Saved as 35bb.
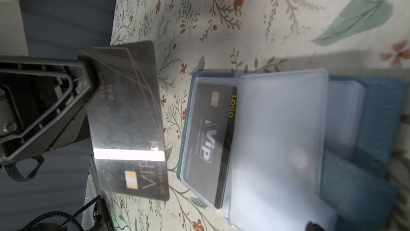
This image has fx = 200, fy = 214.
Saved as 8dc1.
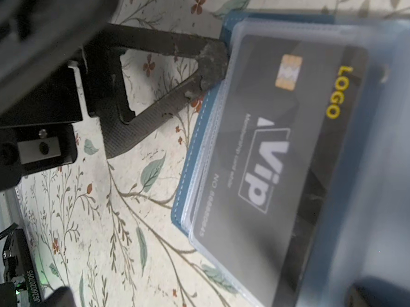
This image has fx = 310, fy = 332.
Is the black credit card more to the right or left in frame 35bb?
Left
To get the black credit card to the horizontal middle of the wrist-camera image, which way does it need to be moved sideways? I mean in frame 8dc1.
Left
